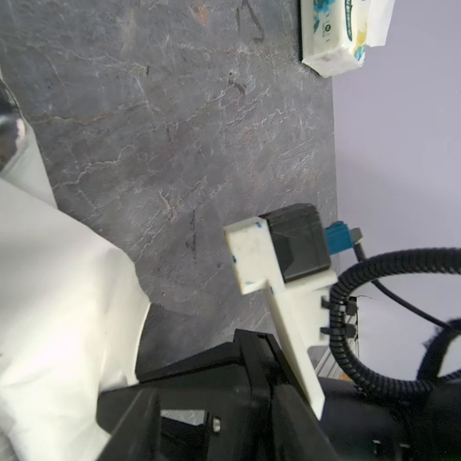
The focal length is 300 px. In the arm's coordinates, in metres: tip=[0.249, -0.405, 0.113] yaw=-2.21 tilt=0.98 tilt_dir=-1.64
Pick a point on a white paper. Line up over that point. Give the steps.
White paper: pixel (39, 301)
Where the gripper would land: (71, 348)
Gap right in the image ≈ -0.013 m
Gap up in the image ≈ 0.023 m
Image right, in the arm's axes = (cos(yaw), sin(yaw)) = (cos(-2.21), sin(-2.21)) = (-0.597, -0.803)
Image up, in the arm's axes = (-sin(yaw), cos(yaw)) = (0.803, -0.597)
Move = gap right × image right + gap up × image up = -0.013 × (-0.597, -0.803) + 0.023 × (0.803, -0.597) = (0.026, -0.003) m
Target = tip + move = (0.249, -0.405) + (0.026, -0.003) = (0.275, -0.408) m
Distance to move = √(0.026² + (-0.003)²) = 0.026 m
Lined up to begin with (within 0.02 m)? 0.026 ≥ 0.02, so no
